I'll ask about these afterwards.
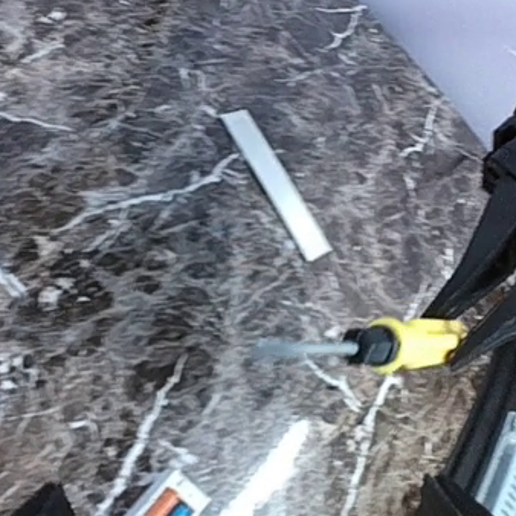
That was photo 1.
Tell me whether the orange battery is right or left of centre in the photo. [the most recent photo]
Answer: left
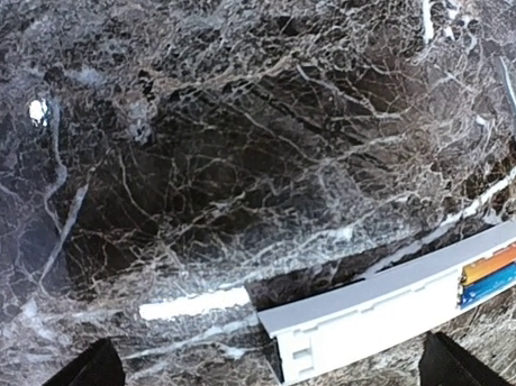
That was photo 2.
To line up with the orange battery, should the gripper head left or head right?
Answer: right
